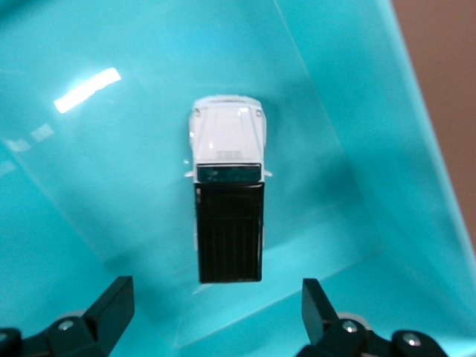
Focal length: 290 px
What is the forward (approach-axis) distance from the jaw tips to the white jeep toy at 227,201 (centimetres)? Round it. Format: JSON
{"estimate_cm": 2}
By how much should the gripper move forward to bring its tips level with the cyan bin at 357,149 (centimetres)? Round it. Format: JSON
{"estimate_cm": 5}
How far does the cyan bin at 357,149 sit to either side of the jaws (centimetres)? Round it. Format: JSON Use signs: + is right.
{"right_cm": 9}
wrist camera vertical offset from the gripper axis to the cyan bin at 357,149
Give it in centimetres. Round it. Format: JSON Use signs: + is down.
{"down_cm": -8}
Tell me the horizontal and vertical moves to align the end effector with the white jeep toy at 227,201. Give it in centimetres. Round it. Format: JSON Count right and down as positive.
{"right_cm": 0, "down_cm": -4}
